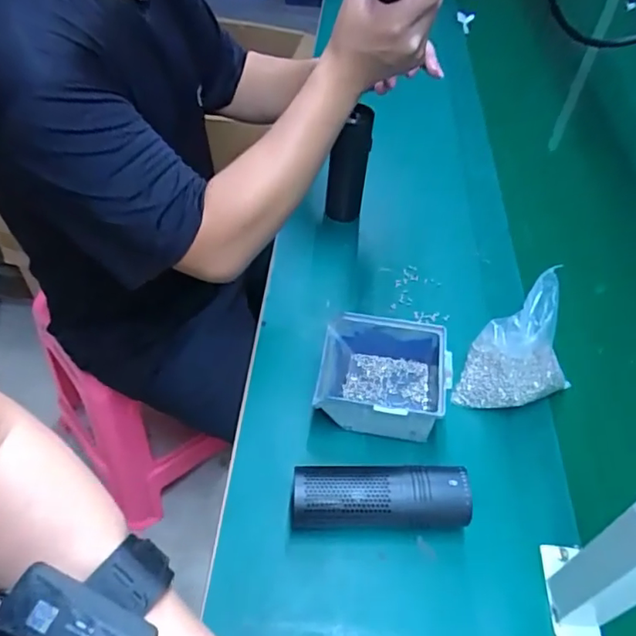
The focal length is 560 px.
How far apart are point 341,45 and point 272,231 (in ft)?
0.630

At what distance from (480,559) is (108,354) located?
0.595 metres

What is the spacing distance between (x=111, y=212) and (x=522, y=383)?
468mm

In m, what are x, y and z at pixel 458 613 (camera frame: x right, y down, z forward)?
(0.124, 0.260, 0.490)

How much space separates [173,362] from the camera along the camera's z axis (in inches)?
31.63

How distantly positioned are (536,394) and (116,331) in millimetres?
565

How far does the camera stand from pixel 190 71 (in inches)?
30.84

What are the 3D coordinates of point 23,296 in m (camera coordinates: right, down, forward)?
(-0.839, -0.063, 1.583)

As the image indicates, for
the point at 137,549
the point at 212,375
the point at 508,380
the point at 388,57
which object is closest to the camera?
the point at 137,549

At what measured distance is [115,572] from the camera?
11.54 inches

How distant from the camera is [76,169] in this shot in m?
0.532

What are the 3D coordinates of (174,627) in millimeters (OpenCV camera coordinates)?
(-77, 166, 297)

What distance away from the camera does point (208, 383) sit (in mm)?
801

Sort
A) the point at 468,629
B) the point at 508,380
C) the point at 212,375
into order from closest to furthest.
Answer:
the point at 468,629 → the point at 508,380 → the point at 212,375

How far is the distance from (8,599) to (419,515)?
34.9 centimetres

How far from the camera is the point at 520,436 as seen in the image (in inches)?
24.04

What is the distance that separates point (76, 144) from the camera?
1.698ft

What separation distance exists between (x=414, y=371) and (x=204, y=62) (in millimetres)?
532

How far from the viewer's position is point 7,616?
24.9 cm

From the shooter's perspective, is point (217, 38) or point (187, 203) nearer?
point (187, 203)

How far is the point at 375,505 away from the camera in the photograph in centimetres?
50.6

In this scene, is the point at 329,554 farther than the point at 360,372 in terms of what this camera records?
No
